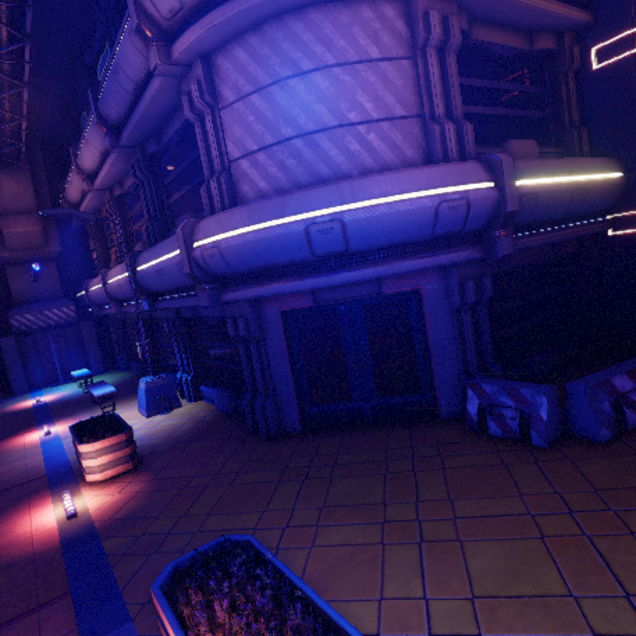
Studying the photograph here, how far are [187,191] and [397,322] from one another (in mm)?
6564

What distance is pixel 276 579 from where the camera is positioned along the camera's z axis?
12.9 ft

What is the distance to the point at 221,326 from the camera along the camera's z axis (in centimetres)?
1167

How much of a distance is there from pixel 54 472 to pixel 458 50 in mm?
12222

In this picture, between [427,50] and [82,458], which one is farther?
[82,458]

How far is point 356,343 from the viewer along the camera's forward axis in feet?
29.5

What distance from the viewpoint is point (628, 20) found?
32.5ft

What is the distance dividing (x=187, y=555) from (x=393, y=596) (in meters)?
2.10

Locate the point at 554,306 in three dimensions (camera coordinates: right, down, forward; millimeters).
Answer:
(5807, -267, 11142)

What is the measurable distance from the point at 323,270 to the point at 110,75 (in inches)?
302

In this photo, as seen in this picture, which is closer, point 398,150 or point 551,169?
point 398,150

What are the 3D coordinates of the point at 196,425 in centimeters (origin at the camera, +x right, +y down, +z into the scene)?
(-309, 273, 1118)

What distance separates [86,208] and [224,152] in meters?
13.6

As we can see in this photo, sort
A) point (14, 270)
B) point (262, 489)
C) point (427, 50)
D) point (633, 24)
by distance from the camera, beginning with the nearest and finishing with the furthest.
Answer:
point (262, 489) < point (427, 50) < point (633, 24) < point (14, 270)

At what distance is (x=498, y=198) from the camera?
25.2 feet

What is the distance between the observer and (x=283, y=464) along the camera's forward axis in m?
8.02

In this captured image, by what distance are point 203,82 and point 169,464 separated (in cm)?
753

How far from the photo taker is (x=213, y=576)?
12.3 ft

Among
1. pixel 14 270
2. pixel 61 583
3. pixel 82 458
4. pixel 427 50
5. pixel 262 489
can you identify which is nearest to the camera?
pixel 61 583

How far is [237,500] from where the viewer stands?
6.96 metres

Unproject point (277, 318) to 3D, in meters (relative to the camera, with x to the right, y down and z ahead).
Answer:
(-0.84, 0.00, 9.12)

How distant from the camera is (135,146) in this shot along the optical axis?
41.7 feet

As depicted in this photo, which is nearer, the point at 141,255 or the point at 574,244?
the point at 574,244
